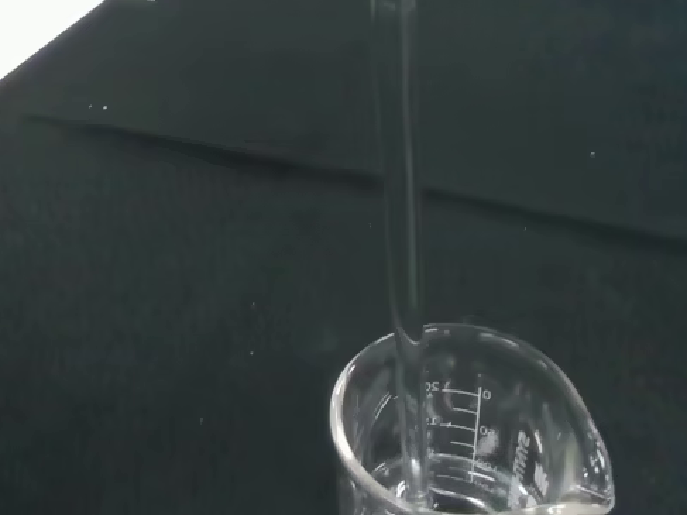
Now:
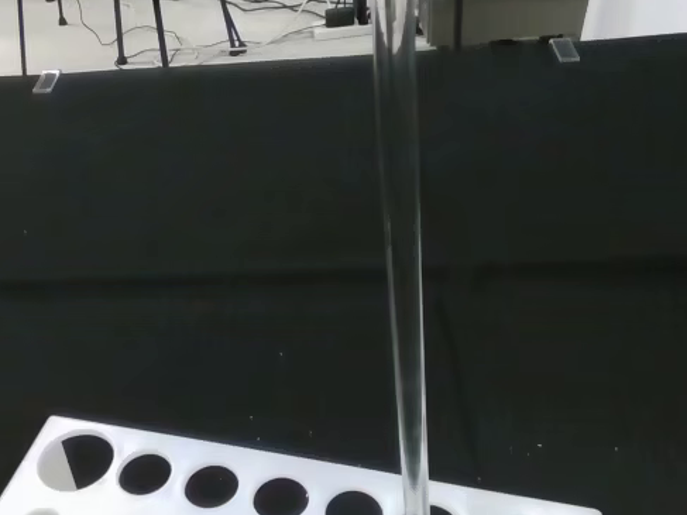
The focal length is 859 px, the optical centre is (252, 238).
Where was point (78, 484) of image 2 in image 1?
out of view
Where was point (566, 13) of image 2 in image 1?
out of view
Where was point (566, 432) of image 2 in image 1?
out of view
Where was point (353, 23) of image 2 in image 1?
out of view
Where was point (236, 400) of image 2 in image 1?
out of view
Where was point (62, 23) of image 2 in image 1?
out of view
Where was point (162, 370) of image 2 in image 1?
out of view
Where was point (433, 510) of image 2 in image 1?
out of view
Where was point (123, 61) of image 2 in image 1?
out of view
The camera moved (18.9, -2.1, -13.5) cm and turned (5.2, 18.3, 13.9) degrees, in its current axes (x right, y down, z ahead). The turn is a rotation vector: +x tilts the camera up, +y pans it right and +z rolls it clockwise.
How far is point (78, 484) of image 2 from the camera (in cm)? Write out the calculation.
Match in image 1: out of view, so can't triangulate
Depth by eye ≈ 37.2 cm
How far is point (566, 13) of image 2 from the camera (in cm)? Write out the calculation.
Match in image 1: out of view, so can't triangulate
Depth by eye ≈ 221.2 cm
